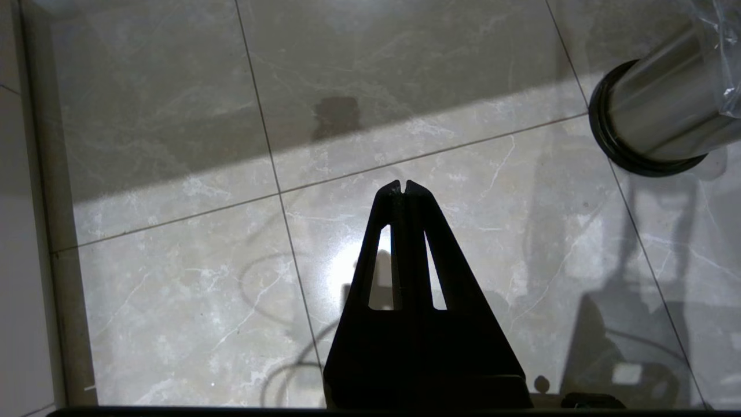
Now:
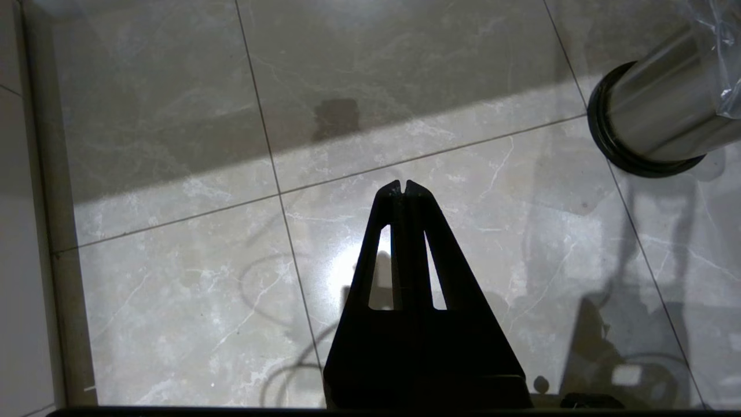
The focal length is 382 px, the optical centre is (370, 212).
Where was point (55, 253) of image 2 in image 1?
[54, 253]
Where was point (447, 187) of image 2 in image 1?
[447, 186]
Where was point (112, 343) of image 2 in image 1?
[111, 342]
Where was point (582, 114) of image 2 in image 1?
[583, 113]
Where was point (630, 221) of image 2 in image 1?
[631, 220]
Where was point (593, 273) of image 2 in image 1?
[594, 272]
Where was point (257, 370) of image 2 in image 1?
[257, 370]
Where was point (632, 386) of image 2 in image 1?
[633, 385]
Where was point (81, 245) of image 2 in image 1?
[80, 245]
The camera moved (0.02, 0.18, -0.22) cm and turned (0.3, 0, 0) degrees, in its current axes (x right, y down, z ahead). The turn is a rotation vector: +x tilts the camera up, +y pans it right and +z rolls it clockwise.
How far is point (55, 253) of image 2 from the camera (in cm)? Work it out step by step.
In image 1: (54, 253)
Lens distortion: small
Corrected for the turn = (54, 253) rotated by (-0.3, 0, 0) degrees = (54, 255)
Parallax in y = 255 - 253 = 2 px, too small to triangulate
Estimated depth ≈ 68.1 cm
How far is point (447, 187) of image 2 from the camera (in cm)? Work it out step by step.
In image 1: (447, 186)
Lens distortion: small
Corrected for the turn = (447, 186) rotated by (-0.3, 0, 0) degrees = (447, 188)
Parallax in y = 188 - 187 = 1 px, too small to triangulate
Estimated depth ≈ 69.9 cm
